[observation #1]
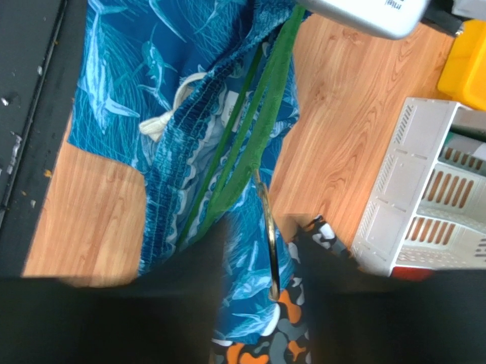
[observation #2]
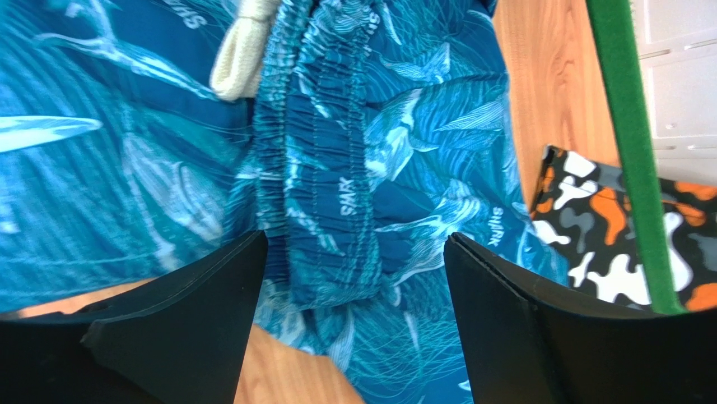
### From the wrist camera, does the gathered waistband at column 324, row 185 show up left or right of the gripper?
left

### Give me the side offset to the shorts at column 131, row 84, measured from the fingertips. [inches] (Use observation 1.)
left by 5.0

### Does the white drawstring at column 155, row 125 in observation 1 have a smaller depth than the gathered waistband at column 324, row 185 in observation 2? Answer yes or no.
No.

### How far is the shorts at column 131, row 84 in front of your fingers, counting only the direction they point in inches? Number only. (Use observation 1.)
7.6

